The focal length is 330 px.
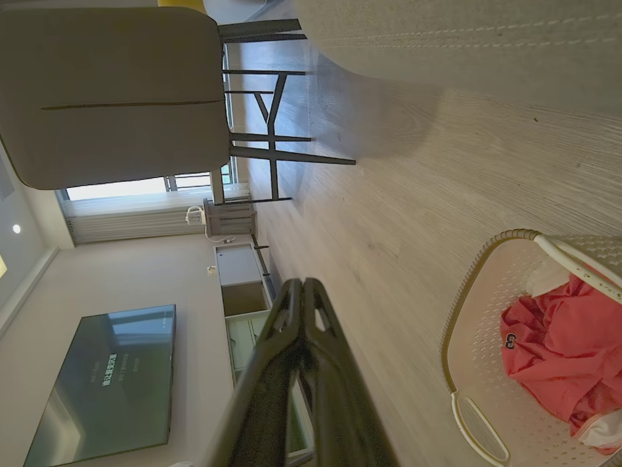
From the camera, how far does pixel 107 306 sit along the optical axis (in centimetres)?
271.6

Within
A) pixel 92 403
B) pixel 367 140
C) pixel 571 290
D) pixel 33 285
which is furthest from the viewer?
pixel 33 285

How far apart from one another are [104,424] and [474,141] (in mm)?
2258

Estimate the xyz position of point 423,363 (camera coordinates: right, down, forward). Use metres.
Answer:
(0.293, 0.337, 0.868)

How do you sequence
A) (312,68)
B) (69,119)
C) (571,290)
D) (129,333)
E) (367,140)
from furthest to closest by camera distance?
(129,333), (312,68), (367,140), (69,119), (571,290)

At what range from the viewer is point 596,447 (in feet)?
1.284

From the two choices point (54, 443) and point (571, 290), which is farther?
point (54, 443)

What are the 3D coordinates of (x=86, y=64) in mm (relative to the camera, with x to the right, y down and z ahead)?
(-522, -395, 738)

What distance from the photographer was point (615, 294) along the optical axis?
30.2 cm

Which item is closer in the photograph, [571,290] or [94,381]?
[571,290]

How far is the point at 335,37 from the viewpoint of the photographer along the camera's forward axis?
349 millimetres

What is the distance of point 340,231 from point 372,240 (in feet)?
0.907

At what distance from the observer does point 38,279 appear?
9.870ft

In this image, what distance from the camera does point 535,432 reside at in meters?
0.466

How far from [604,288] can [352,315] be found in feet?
3.454

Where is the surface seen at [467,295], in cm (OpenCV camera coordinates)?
(22.3, 8.8, 47.8)

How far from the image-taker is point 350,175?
120.7 centimetres

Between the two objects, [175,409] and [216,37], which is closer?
[216,37]

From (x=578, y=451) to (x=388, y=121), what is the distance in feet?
2.602

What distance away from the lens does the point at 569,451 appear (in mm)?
422

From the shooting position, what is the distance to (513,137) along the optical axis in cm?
55.0

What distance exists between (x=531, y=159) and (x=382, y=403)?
92.5 centimetres

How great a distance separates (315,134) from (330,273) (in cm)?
64.9
